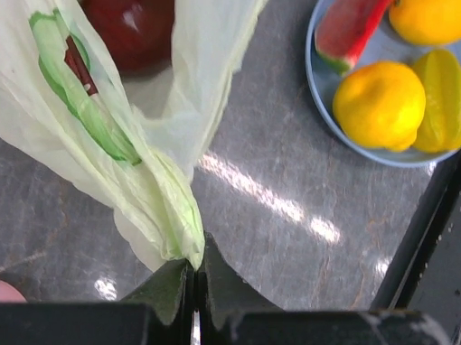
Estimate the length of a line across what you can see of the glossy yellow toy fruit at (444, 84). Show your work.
Real size ≈ 9.4 cm
Edges: (444, 49), (444, 150)
Apparent size = 150 − 49 = 101 px
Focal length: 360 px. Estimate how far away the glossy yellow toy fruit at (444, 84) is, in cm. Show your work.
Depth = focal length × real size / apparent size = 360 × 9.4 / 101 = 33.5 cm
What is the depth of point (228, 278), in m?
0.097
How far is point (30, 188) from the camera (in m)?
0.290
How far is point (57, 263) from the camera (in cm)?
29.2
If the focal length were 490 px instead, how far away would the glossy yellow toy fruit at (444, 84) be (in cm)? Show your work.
Depth = focal length × real size / apparent size = 490 × 9.4 / 101 = 45.6 cm
